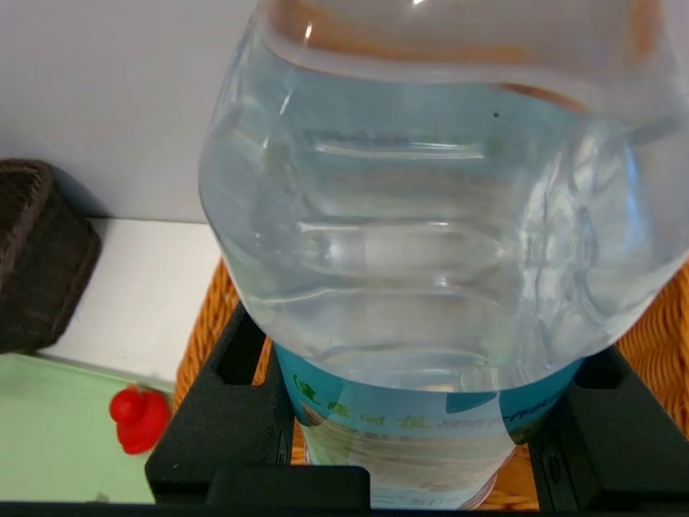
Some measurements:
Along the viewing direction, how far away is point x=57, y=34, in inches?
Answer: 11.8 inches
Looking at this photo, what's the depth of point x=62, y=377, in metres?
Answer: 0.457 metres
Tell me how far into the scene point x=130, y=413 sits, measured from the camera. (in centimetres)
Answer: 36.7 centimetres
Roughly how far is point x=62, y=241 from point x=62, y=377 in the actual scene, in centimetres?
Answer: 13.2 centimetres
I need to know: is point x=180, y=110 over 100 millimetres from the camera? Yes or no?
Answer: yes
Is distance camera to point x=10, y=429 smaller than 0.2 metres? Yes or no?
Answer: no
